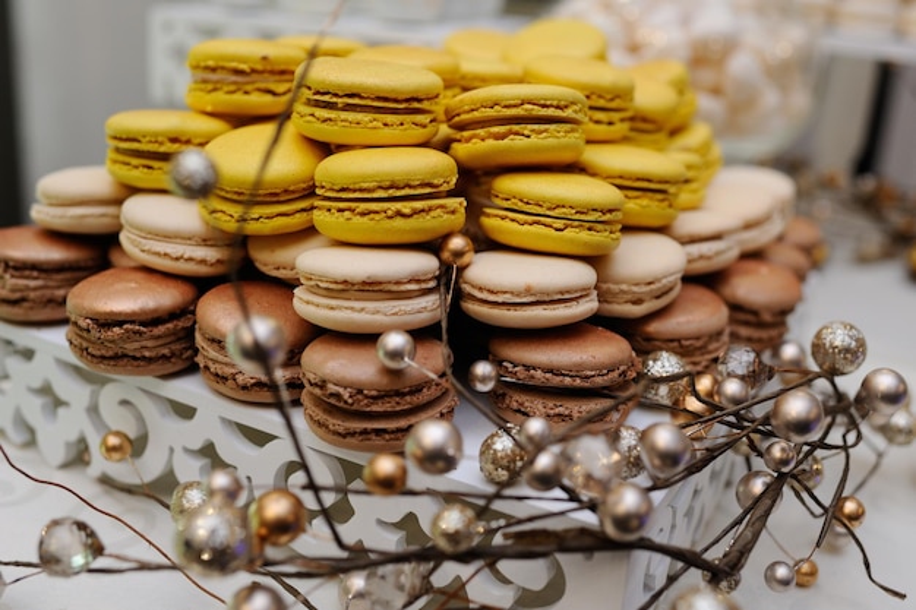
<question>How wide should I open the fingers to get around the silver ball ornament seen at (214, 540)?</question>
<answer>2 cm</answer>
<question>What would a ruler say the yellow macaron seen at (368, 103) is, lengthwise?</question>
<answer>5 cm</answer>
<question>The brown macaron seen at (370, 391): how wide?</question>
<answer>5 cm</answer>
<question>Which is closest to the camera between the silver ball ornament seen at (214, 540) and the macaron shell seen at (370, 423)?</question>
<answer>the silver ball ornament</answer>
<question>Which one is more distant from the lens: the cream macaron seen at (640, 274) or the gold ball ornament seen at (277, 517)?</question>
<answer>the cream macaron</answer>
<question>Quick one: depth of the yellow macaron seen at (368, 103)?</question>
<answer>43 cm</answer>
